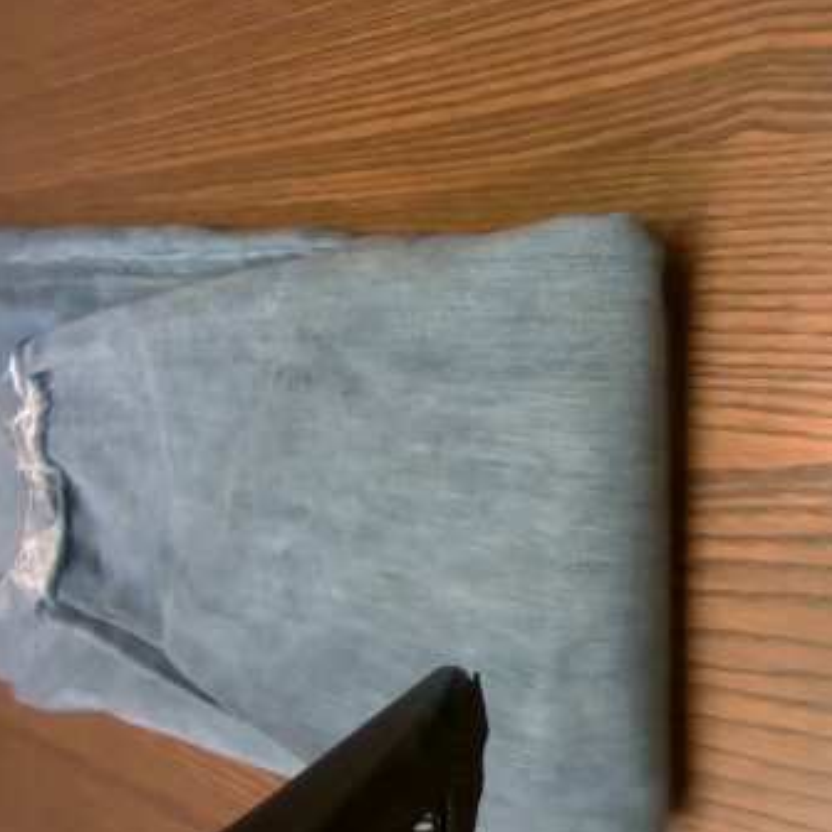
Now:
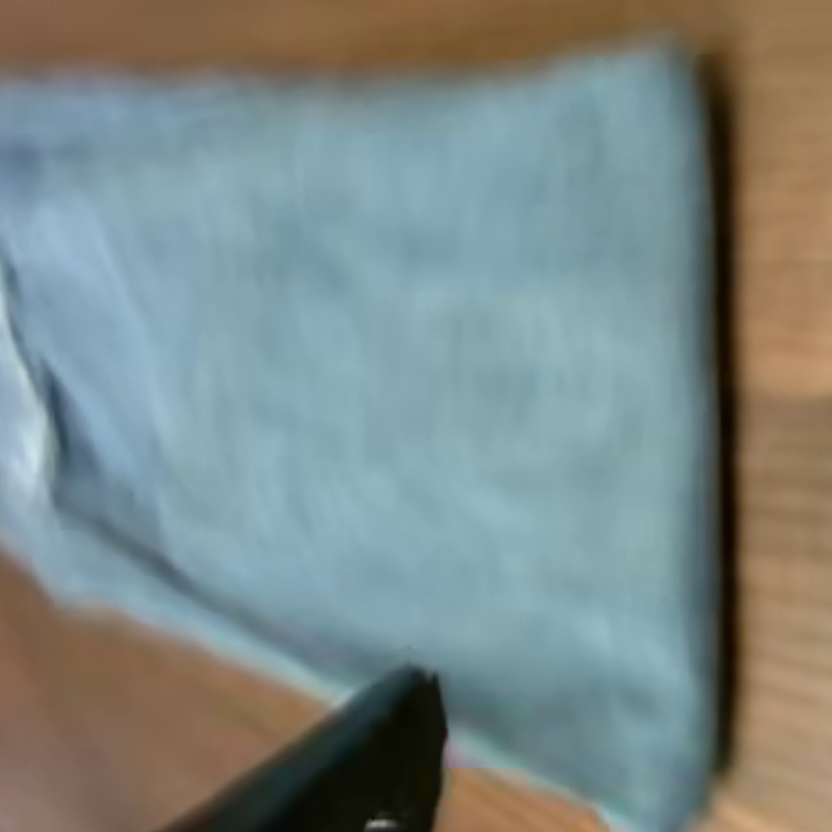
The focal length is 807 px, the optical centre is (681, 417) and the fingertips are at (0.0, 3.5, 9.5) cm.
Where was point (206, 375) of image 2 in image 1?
[229, 478]
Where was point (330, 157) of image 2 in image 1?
[343, 291]
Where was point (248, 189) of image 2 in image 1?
[272, 317]
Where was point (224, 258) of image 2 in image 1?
[248, 376]
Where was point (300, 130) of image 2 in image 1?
[319, 269]
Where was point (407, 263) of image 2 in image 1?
[400, 375]
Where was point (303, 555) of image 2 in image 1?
[290, 642]
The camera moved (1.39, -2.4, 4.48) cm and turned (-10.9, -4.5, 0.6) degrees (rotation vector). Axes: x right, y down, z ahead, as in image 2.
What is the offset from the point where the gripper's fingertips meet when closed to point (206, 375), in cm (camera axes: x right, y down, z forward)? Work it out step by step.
In image 1: (229, 478)
Lens distortion: small
Without the rotation = (229, 478) rotated by (10.9, 4.5, -0.6) degrees = (308, 329)
Disparity in x = 308 - 206 = 102 px
Pixels from centre = 308 - 681 = -373 px
Depth = (focal length × move right - pixels from centre × move ahead) / disparity = (807 × 1.39 - (-373) × 4.48) / 102 = (1121.73 - (-1671.04)) / 102 = 2792.77 / 102 = 27.4 cm
Right of the camera ≈ -16.3 cm
Down from the camera ≈ -1.5 cm
From the fingertips = (right, down, depth) - fingertips = (-16.3, -1.5, 27.4) - (0.0, 3.5, 9.5) = (-16.3, -5.0, 17.9) cm
Is that point where the fingertips would close? no
